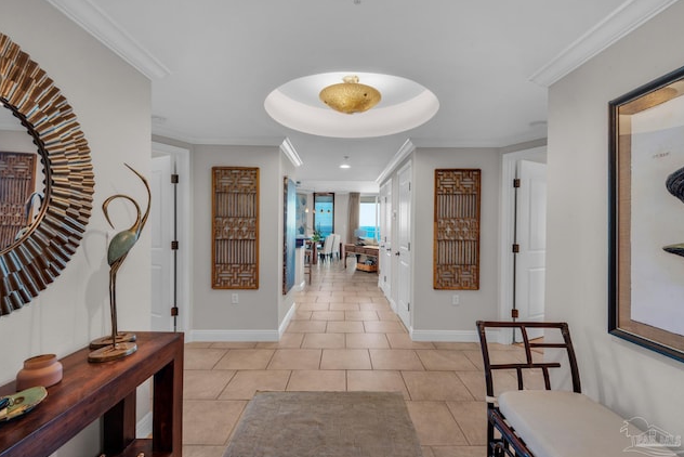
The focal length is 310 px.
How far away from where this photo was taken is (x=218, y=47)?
1.69 meters

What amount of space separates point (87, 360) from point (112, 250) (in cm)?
47

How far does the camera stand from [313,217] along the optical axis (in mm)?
11136

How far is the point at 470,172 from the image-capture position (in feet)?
11.5

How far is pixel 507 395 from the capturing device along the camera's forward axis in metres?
1.49

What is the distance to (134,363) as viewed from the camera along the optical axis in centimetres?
128

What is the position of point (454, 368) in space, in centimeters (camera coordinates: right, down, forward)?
(105, 132, 288)

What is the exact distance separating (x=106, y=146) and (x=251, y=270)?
84.0 inches

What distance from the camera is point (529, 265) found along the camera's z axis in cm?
348

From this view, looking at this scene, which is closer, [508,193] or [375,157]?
[508,193]

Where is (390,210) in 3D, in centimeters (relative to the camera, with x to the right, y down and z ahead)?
(87, -32, 552)

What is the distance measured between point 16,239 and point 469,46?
221 centimetres

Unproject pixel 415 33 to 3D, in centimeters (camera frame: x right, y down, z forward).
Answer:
(37, -99, 155)

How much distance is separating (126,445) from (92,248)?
1032mm

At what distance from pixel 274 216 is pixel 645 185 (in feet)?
9.96

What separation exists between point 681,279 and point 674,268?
48mm

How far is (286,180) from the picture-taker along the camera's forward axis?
3.97 metres

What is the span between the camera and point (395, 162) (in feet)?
14.9

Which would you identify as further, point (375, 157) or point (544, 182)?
point (375, 157)

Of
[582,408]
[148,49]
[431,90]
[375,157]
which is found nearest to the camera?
[582,408]

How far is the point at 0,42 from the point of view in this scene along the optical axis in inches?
42.4

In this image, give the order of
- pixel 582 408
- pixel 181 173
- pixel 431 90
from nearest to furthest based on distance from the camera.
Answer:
pixel 582 408
pixel 431 90
pixel 181 173

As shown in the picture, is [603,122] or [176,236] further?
[176,236]
